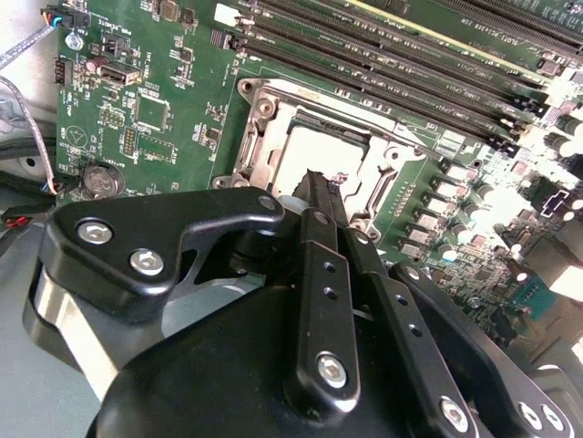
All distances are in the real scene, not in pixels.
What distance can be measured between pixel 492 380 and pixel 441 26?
0.478ft

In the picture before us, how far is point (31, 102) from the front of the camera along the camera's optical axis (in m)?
0.209

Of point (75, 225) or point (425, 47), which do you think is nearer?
point (75, 225)

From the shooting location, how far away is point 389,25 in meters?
0.159

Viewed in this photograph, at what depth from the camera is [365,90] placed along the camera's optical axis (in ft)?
0.567

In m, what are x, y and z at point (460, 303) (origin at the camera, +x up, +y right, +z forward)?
(-0.057, 0.111, 0.235)

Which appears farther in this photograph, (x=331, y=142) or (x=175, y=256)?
(x=331, y=142)

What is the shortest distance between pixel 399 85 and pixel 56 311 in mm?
162

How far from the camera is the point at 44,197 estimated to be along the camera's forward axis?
23.2 centimetres

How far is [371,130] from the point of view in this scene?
0.182 metres

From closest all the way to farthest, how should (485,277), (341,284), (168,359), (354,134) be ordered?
(168,359) → (341,284) → (354,134) → (485,277)

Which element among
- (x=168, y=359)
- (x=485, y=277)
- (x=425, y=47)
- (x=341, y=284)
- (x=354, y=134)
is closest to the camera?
(x=168, y=359)

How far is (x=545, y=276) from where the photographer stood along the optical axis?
0.195m

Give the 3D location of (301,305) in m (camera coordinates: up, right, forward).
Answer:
(-0.019, 0.002, 0.077)

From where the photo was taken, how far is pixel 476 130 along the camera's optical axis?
177 millimetres

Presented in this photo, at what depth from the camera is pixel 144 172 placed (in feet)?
0.683

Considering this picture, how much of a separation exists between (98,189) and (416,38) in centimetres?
18.7

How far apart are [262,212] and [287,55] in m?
0.094

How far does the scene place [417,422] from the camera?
66 millimetres

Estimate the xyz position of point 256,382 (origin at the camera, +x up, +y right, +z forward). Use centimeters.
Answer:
(-3.0, -0.6, 6.4)

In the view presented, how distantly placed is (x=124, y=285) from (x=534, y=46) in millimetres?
192

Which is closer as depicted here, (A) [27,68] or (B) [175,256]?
(B) [175,256]

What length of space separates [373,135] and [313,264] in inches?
4.35
